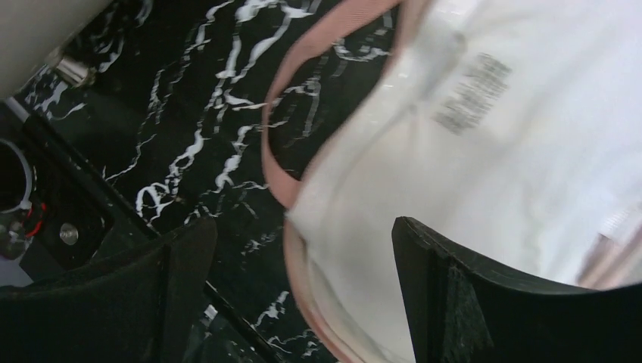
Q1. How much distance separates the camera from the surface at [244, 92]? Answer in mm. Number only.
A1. 238

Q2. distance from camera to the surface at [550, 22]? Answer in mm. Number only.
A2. 146

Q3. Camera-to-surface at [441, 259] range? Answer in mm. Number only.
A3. 93

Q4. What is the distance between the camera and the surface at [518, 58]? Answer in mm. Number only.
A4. 153

